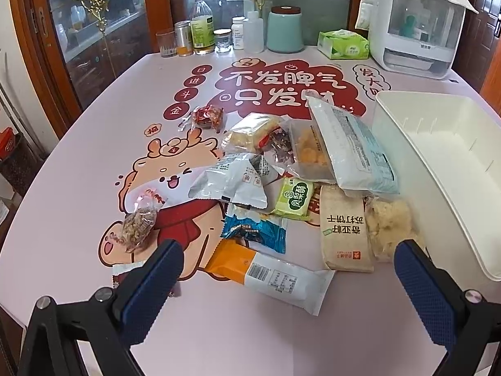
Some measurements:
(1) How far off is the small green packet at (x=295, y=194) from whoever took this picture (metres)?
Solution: I'd estimate 0.31 metres.
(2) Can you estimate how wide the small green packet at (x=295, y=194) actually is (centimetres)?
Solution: That'd be about 4 centimetres.
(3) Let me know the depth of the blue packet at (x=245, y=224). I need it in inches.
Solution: Somewhere near 10 inches.
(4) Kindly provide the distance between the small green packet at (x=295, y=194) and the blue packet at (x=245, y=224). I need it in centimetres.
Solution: It comes to 8 centimetres.
